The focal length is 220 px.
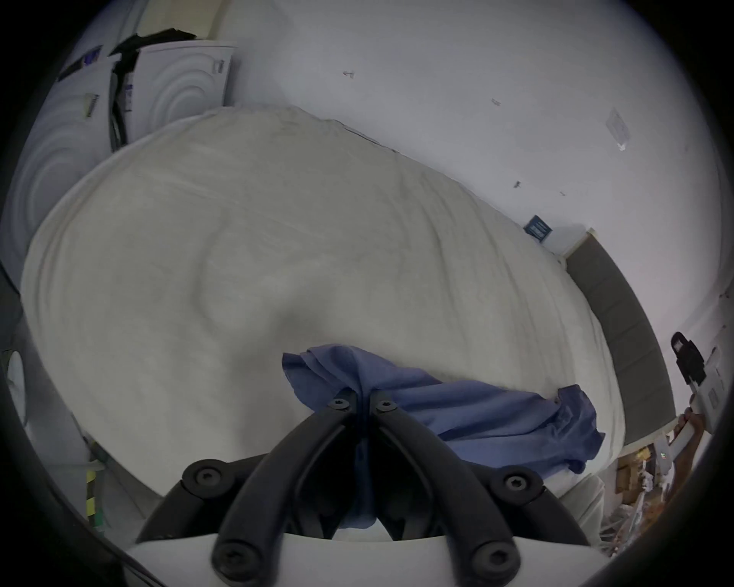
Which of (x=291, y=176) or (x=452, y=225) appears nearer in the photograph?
(x=291, y=176)

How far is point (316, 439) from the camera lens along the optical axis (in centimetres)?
6.2

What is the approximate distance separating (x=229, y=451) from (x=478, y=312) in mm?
392

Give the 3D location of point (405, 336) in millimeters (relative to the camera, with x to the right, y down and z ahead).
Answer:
(47, 52, 263)

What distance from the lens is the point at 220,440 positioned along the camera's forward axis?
0.426ft

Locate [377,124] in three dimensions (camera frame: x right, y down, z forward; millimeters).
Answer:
(49, -798, 816)

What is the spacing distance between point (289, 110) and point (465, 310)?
1.05m

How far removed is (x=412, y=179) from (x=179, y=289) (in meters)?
0.67

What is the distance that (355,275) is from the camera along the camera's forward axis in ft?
0.95

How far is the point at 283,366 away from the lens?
181 mm

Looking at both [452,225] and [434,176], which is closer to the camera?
[452,225]

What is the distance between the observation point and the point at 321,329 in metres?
0.23

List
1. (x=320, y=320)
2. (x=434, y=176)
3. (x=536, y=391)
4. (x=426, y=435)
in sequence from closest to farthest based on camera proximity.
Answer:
(x=426, y=435) → (x=320, y=320) → (x=536, y=391) → (x=434, y=176)

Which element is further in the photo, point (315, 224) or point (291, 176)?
point (291, 176)

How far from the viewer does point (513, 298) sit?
43.2cm

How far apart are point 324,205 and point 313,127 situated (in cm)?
54.8

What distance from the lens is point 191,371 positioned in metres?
0.15

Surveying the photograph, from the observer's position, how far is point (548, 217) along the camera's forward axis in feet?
3.07

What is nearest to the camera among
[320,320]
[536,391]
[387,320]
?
[320,320]

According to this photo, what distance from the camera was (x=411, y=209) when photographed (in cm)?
46.4

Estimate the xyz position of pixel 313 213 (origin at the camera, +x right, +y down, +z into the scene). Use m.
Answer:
(-0.087, -0.130, 0.329)

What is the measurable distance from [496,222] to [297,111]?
993 millimetres

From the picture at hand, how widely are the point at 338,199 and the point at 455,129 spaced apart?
840 millimetres
